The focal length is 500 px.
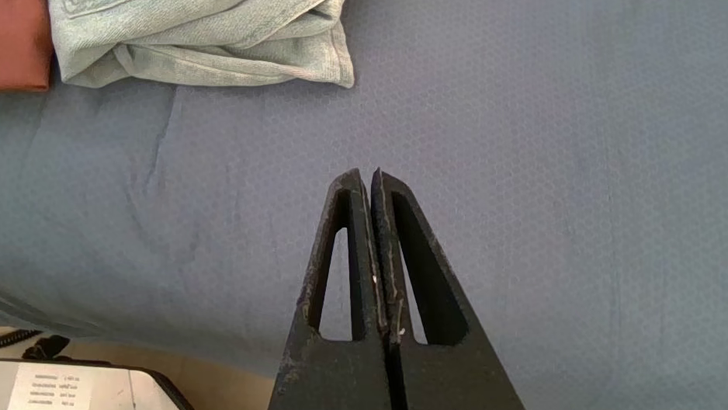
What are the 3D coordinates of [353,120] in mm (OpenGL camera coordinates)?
(-11, 86, -505)

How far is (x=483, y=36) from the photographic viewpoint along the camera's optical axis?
552 millimetres

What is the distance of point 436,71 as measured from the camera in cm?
53.2

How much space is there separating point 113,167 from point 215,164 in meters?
0.10

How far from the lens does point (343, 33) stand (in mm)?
511

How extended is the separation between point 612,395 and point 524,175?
0.22 metres

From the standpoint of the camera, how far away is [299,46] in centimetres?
49.4

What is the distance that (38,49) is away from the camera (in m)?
0.45

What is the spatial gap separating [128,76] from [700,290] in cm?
60.5

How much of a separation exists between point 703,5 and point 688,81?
0.369 ft

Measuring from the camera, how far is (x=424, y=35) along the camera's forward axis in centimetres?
54.4

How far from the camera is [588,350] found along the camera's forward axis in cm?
47.9

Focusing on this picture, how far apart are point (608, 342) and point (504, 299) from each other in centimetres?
10.7

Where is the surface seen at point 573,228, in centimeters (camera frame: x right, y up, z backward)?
(20.3, -2.2, -49.7)

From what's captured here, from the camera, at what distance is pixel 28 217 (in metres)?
0.45

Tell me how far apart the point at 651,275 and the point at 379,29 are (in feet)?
1.21

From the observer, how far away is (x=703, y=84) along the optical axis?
0.56 meters

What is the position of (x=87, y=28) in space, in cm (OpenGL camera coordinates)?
(-24.5, 15.7, -41.5)
